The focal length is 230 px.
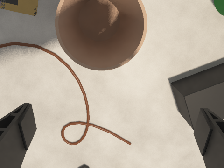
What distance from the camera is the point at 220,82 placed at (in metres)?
0.28

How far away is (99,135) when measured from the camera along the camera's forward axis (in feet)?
1.17

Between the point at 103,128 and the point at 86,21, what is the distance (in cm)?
15.8

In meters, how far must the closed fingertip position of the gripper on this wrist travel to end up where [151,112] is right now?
0.24

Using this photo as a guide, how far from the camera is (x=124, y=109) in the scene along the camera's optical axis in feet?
1.13

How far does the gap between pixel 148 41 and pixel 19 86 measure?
18.9 centimetres

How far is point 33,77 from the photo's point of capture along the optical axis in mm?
318

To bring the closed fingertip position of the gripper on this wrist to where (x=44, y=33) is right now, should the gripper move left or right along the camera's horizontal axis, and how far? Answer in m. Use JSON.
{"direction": "left", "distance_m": 0.090}

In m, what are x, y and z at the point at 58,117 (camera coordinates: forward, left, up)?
(0.340, 0.079, -0.048)

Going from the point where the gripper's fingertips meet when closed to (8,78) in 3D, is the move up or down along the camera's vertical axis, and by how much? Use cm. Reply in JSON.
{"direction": "up", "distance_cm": 2.6}

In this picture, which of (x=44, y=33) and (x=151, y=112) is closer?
(x=44, y=33)

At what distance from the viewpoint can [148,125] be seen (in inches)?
14.02

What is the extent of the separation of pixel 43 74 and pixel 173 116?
20.2cm

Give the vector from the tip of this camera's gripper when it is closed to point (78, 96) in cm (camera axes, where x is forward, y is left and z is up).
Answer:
(21.3, 4.9, 0.1)

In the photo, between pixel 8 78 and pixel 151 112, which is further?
pixel 151 112

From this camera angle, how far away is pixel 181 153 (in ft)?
1.24

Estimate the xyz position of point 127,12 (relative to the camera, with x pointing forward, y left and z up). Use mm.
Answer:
(256, -17, 80)

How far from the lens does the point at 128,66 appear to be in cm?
32.4

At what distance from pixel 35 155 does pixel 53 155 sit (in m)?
0.03

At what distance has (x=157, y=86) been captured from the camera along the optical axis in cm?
33.7

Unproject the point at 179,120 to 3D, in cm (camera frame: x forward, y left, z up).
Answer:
(35.7, -10.3, -5.6)

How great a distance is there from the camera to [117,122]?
0.35 metres

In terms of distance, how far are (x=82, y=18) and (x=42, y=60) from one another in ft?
0.25

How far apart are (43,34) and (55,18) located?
0.10 meters
